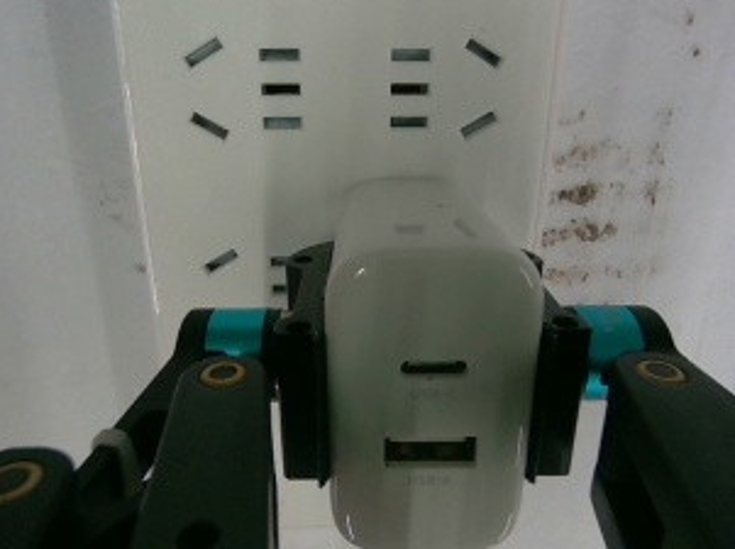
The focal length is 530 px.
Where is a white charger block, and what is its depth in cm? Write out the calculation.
Location: (435, 296)
Edge pixels: (328, 363), (535, 363)
Size in pixels = 535 - 328 = 207 px
Physical size ≈ 2.9 cm
Distance = focal length · physical size / size in pixels = 530 · 2.9 / 207 = 7.4 cm
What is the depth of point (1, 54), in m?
0.124
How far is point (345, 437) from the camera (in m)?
0.078
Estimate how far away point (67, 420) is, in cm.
15.8
